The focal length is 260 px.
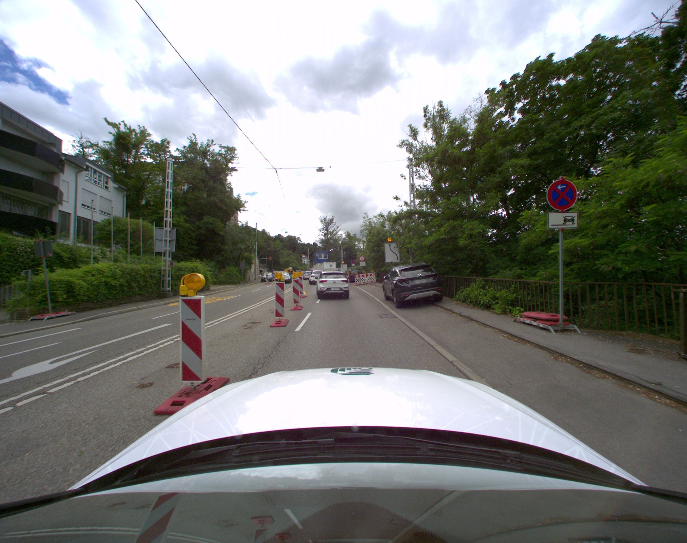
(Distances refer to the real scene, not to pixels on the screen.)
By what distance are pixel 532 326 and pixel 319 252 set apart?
180 feet

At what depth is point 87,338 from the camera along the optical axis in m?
6.47

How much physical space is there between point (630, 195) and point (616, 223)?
97 cm

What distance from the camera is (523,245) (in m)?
9.70

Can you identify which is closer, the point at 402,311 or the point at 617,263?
the point at 617,263

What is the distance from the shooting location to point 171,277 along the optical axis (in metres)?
17.8

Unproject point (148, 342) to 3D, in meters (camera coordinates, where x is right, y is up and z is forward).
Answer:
(-4.58, -1.63, 5.89)

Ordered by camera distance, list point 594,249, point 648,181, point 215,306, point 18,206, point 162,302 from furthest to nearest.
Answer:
point 18,206
point 162,302
point 215,306
point 594,249
point 648,181

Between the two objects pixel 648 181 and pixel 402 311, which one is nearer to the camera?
pixel 648 181

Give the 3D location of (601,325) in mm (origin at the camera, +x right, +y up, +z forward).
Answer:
(6183, -1328, 6275)

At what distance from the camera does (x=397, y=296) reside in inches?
390

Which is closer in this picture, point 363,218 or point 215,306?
point 215,306

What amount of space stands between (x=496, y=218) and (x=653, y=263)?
11.1 m

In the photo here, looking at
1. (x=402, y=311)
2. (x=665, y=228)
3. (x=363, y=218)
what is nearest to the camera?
(x=665, y=228)

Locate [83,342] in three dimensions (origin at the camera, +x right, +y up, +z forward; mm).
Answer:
(-6228, -1684, 6034)

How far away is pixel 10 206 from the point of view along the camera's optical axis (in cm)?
2150

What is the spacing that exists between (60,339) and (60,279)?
5918 millimetres

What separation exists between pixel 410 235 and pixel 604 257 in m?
11.1

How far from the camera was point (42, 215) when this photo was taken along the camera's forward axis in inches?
856

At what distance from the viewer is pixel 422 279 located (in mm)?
9626

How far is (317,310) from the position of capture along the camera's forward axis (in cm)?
1033

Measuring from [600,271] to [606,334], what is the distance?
2.59 metres

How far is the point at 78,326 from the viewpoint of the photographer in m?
8.66
